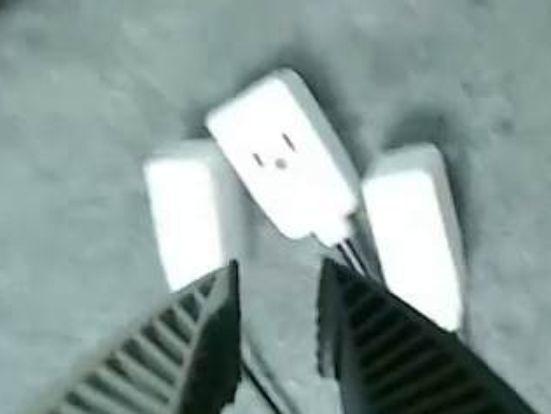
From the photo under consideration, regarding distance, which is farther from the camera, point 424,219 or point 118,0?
point 118,0

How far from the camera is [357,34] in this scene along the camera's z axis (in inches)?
9.88

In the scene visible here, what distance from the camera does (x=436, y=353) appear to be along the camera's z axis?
0.348 ft

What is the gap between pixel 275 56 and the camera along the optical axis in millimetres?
262

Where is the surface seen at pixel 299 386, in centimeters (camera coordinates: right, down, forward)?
(0.9, 6.5, 29.0)

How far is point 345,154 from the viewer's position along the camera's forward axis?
258 millimetres

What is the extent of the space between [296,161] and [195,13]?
6.5 cm

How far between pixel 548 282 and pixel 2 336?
0.215 m

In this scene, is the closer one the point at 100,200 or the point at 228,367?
the point at 228,367

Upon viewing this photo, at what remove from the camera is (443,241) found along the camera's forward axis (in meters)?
0.229

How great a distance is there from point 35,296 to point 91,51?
0.101m

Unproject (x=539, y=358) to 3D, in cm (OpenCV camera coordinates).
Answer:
(8.6, 5.0, 25.7)

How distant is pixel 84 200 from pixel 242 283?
0.068 m

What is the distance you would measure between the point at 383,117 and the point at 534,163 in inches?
1.96

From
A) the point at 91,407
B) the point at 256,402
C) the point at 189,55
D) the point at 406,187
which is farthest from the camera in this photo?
the point at 256,402

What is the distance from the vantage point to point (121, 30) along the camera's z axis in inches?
10.99

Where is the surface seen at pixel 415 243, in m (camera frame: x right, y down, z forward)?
(0.041, 0.011, 0.231)

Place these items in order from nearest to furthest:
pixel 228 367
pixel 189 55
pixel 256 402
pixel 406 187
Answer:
1. pixel 228 367
2. pixel 406 187
3. pixel 189 55
4. pixel 256 402

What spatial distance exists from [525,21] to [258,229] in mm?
114

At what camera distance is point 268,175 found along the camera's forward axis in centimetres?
25.2

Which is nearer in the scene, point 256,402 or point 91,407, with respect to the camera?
point 91,407

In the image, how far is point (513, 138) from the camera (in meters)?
0.243

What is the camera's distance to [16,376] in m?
0.333
